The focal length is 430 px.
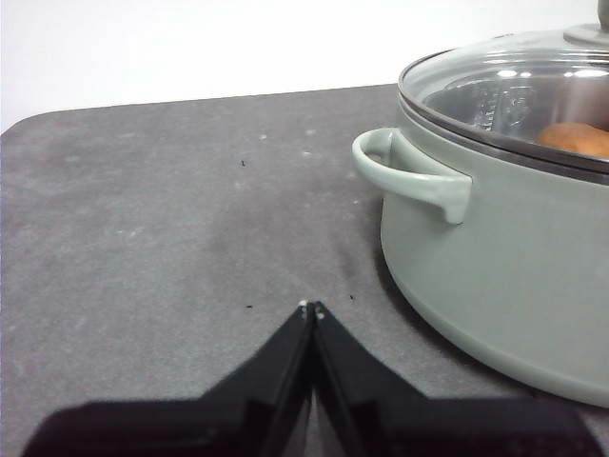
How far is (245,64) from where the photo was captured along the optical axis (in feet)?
2.366

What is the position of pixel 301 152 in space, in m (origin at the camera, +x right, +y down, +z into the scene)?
(-0.013, -0.094, 0.530)

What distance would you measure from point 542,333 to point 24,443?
268mm

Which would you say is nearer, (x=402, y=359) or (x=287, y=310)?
(x=402, y=359)

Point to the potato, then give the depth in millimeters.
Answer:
(578, 140), 262 millimeters

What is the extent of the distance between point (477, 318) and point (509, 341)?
18 mm

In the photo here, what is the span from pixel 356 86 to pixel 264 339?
23.67 inches

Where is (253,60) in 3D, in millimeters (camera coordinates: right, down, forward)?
(-97, -281, 719)

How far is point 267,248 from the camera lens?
1.198 ft

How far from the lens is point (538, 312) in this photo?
196 mm

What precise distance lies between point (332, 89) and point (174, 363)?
593 millimetres

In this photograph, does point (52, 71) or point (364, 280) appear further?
point (52, 71)

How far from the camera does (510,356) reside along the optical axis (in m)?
0.216

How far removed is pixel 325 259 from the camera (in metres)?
0.350

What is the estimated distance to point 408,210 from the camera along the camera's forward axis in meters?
0.243

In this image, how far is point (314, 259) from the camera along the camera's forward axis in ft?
1.149

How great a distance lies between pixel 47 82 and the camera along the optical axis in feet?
2.266

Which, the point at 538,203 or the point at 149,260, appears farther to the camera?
the point at 149,260
